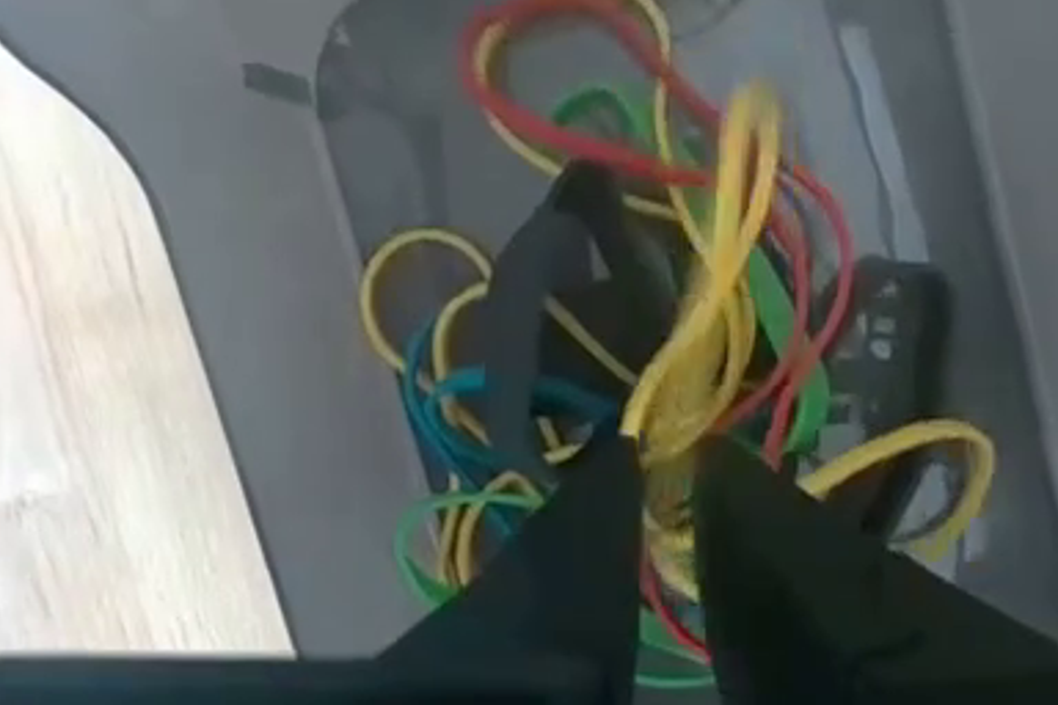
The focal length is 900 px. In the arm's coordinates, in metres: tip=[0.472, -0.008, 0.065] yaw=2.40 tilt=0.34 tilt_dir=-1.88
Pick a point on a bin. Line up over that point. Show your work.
Bin: at (1034, 26)
Where the gripper would land: (674, 424)
Error right in the picture ≈ 0.063 m
Error up in the picture ≈ 0.074 m
Picture right, in the arm's axes = (cos(yaw), sin(yaw)) = (cos(2.40), sin(2.40)) = (-0.737, 0.675)
Picture up, in the arm's axes = (-sin(yaw), cos(yaw)) = (-0.675, -0.737)
Move = error right · picture right + error up · picture up = 0.063 · (-0.737, 0.675) + 0.074 · (-0.675, -0.737) = (-0.096, -0.012) m
Target = tip + move = (0.472, -0.008) + (-0.096, -0.012) = (0.376, -0.020) m
Length of the move = √((-0.096)² + (-0.012)²) = 0.097 m
Lined up before moving (within 0.02 m)? 0.097 ≥ 0.02, so no
